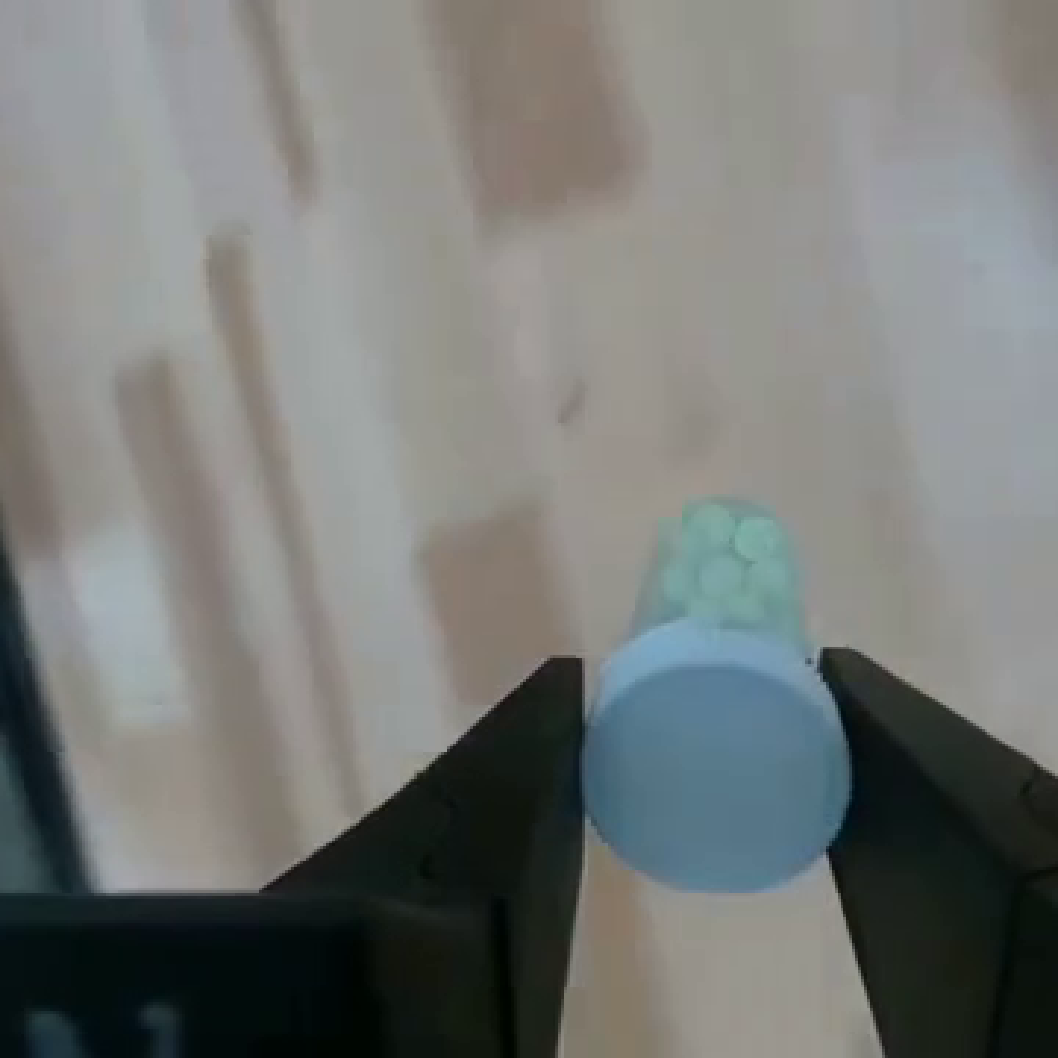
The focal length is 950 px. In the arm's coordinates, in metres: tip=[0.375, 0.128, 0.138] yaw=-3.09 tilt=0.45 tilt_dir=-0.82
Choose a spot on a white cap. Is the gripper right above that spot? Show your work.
White cap: at (718, 771)
Where the gripper would land: (690, 695)
Error right in the picture ≈ 0.007 m
Error up in the picture ≈ -0.003 m
Picture right, in the arm's axes = (cos(yaw), sin(yaw)) = (cos(-3.09), sin(-3.09)) = (-0.999, -0.052)
Picture up, in the arm's axes = (-sin(yaw), cos(yaw)) = (0.052, -0.999)
Move = error right × picture right + error up × picture up = 0.007 × (-0.999, -0.052) + (-0.003) × (0.052, -0.999) = (-0.007, 0.003) m
Goal = tip + move = (0.375, 0.128) + (-0.007, 0.003) = (0.368, 0.131) m
Length of the move = √((-0.007)² + 0.003²) = 0.008 m
Lined up (within 0.02 m)? 0.008 < 0.02, so yes
